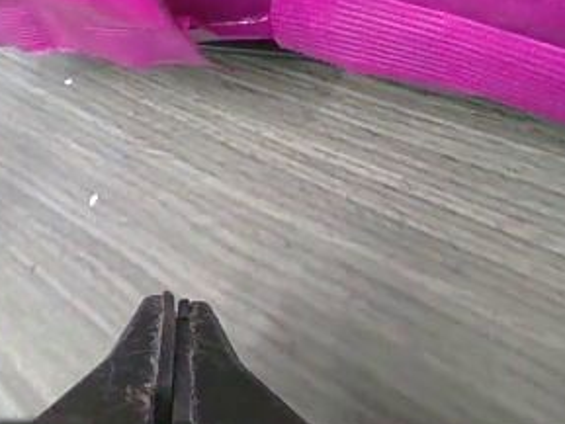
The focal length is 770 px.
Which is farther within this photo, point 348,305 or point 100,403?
point 348,305

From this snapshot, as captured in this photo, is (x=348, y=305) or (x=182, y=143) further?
(x=182, y=143)

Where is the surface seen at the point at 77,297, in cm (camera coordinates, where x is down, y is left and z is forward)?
(2.5, 6.0, 21.7)

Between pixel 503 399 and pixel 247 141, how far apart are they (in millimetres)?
95

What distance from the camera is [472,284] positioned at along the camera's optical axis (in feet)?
0.527

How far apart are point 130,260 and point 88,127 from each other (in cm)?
5.7

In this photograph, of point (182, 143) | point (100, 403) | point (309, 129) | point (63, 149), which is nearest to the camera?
point (100, 403)

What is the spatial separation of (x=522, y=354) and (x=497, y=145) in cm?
4.6

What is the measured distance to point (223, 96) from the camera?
8.67 inches

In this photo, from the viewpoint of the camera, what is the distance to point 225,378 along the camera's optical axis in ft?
0.330

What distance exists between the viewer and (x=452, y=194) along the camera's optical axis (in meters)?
0.171

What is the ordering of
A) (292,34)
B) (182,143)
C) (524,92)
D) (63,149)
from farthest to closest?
(63,149) > (182,143) > (292,34) > (524,92)

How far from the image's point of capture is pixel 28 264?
0.768 ft

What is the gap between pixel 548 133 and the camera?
0.545ft

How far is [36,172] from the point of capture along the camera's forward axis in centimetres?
25.1

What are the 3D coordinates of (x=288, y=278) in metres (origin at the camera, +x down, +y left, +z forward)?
(0.016, -0.001, 0.183)

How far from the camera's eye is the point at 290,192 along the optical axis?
0.635 feet

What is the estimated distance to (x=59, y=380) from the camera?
0.679 feet

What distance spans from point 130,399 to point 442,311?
8.7 centimetres

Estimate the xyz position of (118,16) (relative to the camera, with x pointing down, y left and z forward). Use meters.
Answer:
(-0.041, 0.034, 0.157)

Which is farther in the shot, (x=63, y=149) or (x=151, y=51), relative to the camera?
(x=63, y=149)

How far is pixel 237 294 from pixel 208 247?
0.018 meters

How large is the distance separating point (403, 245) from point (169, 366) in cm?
8.0
